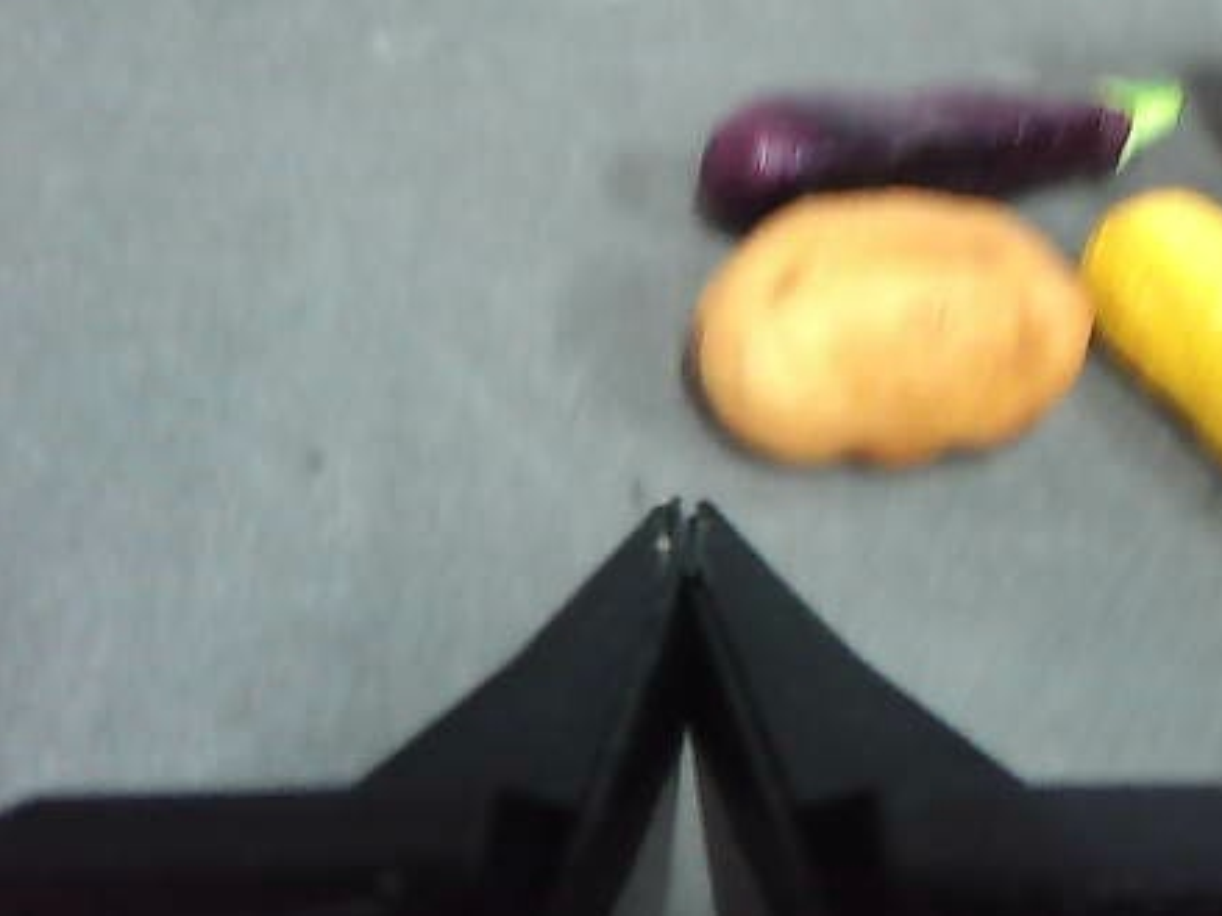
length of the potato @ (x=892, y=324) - 9.2 centimeters
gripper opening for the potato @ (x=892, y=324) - 6.5 centimeters
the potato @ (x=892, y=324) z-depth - 27.3 centimeters
